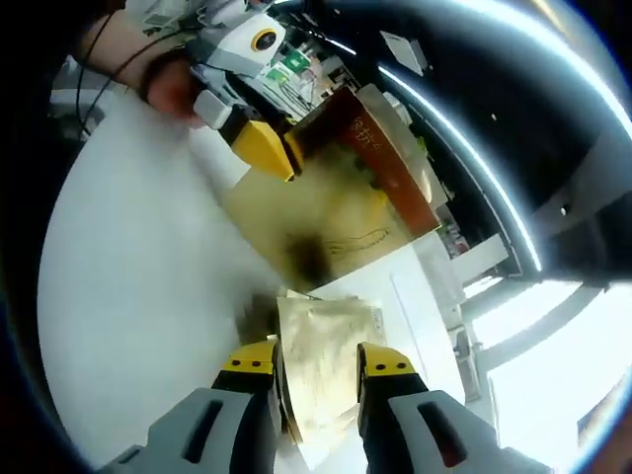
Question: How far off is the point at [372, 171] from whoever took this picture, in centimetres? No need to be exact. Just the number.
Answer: 14

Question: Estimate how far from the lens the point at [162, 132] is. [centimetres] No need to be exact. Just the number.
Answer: 14

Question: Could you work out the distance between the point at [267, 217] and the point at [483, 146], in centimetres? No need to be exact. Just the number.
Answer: 436

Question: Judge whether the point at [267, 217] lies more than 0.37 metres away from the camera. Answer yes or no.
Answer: no

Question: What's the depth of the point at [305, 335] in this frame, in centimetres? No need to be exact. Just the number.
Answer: 15

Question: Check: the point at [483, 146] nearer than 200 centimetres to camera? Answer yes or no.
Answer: no

